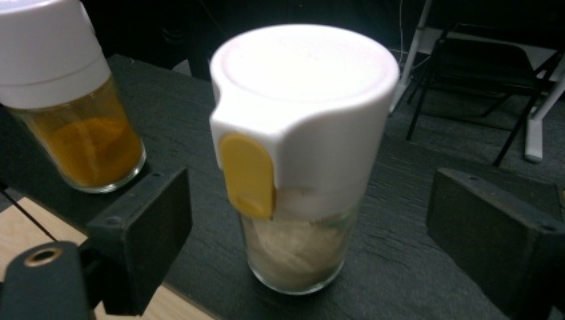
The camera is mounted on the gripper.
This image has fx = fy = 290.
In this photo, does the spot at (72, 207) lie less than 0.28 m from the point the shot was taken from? yes
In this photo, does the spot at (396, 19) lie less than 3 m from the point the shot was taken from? yes
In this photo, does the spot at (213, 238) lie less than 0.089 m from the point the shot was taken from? no
